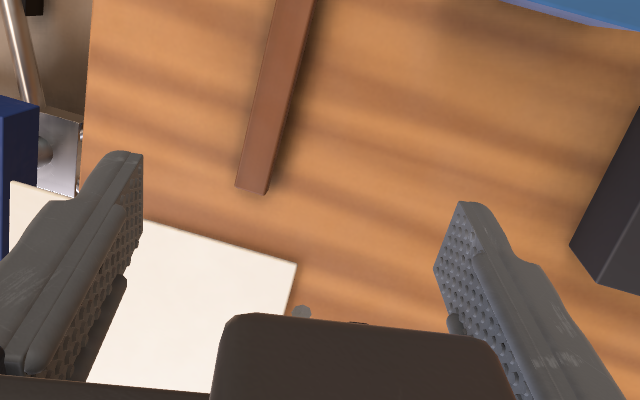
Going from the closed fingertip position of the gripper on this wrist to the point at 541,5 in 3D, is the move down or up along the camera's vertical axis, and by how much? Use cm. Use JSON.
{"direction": "up", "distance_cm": 9.6}

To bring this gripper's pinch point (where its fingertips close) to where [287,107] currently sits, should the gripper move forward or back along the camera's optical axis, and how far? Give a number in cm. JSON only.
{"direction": "forward", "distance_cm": 15.5}

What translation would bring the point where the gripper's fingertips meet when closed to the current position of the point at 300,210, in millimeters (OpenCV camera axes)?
(-7, 2, 196)

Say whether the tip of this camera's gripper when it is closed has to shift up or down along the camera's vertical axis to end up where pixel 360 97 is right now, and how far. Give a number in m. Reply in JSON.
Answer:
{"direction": "up", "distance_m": 0.070}

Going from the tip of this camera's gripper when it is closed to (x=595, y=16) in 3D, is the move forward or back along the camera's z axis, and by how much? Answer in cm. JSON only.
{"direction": "forward", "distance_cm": 7.0}

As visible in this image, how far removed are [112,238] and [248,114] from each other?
0.23 metres

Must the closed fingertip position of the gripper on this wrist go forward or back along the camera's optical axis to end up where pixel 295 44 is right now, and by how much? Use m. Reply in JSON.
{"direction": "forward", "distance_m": 0.139}

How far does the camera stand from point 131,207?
0.454 ft

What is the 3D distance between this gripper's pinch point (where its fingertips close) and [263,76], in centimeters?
17.1

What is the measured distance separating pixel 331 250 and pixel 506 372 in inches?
9.83

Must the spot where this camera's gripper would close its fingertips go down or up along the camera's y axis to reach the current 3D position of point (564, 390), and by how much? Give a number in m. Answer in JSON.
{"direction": "down", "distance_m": 0.032}

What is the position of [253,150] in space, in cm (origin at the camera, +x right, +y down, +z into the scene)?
(-4.3, -3.2, 32.5)

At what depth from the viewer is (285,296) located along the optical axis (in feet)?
1.24

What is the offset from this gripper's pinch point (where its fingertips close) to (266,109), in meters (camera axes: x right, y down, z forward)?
(-0.027, -0.061, 0.156)

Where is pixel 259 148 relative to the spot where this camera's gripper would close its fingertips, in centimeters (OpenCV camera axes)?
(-3.2, -3.8, 16.6)

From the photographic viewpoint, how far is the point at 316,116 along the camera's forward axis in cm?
32.8

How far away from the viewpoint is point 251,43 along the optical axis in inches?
12.45

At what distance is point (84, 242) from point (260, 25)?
23.5 centimetres

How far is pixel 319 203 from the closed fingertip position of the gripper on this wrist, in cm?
19.2

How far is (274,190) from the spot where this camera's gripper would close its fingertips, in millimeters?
195
